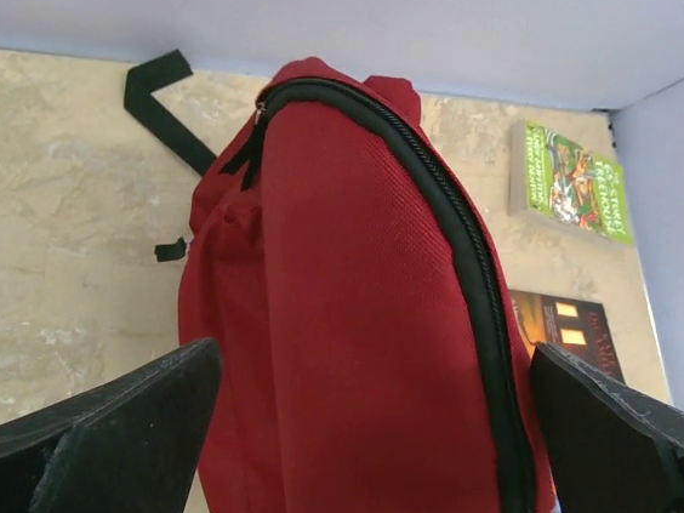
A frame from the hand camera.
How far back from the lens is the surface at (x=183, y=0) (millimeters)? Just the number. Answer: 422
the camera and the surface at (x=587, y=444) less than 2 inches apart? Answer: No.
